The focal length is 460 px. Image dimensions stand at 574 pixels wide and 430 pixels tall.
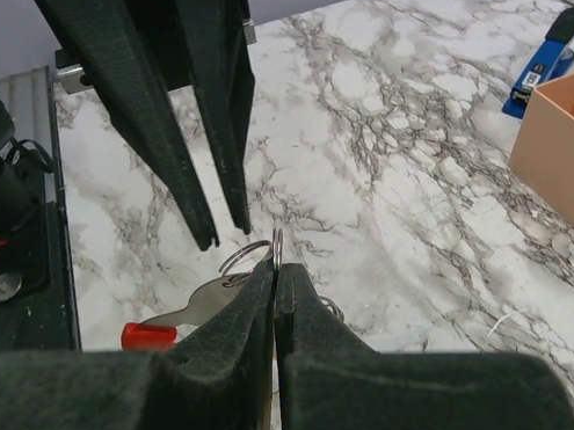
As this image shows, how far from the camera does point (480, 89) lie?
52.1 cm

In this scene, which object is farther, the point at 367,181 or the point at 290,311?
the point at 367,181

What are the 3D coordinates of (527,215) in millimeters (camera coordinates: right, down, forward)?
(214, 0, 399)

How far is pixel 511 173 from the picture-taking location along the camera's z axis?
0.433 meters

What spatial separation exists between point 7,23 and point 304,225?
19.15 inches

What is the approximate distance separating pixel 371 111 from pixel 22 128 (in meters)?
0.420

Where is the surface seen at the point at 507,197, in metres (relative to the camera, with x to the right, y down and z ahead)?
(0.204, -0.016, 0.415)

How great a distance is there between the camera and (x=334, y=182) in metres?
0.449

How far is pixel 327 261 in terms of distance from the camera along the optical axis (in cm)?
39.1

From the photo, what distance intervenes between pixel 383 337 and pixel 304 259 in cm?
9.5

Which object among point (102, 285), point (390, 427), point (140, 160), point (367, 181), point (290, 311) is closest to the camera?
point (390, 427)

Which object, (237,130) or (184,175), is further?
(237,130)

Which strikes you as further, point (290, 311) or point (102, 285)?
point (102, 285)

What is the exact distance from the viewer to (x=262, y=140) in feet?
1.644

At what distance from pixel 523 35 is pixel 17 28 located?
66.4cm

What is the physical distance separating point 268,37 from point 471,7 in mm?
296

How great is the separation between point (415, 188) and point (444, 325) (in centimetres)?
14.3

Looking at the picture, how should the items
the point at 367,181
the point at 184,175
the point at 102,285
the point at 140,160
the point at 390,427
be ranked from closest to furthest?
the point at 390,427
the point at 184,175
the point at 102,285
the point at 367,181
the point at 140,160

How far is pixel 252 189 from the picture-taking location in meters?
0.455

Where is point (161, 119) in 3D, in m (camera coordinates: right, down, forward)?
(-0.036, -0.028, 0.134)

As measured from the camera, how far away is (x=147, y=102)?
133 mm

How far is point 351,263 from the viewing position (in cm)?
38.6

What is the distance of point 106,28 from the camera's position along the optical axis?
0.127 metres
